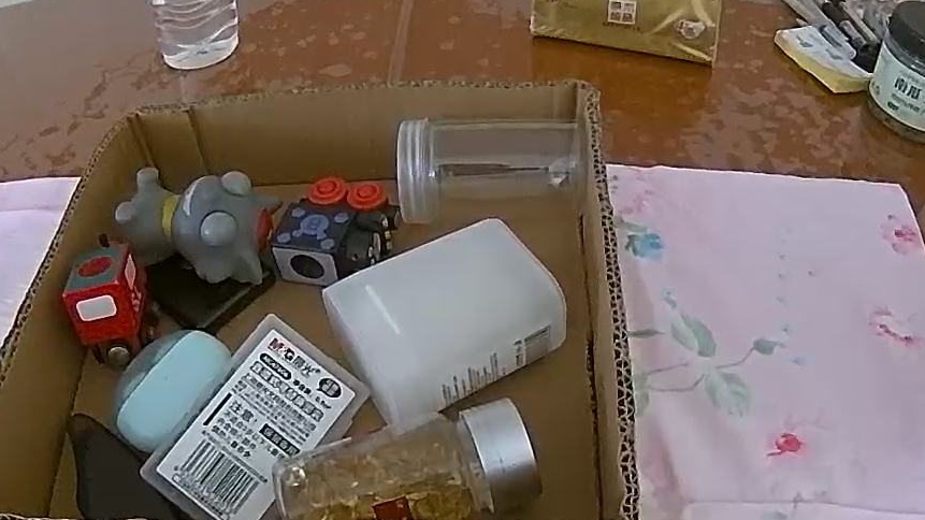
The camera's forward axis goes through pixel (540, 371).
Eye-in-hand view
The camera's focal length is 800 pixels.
Input: in camera coordinates (x right, y down, z forward), what is the position of the grey figurine? use millimetres.
Output: (-136, -61, 343)
Input: How is the red toy train positioned relative to the camera? Give its x, y, z in millimetres, where the axes are x right, y down, z forward.
Output: (-171, -28, 312)
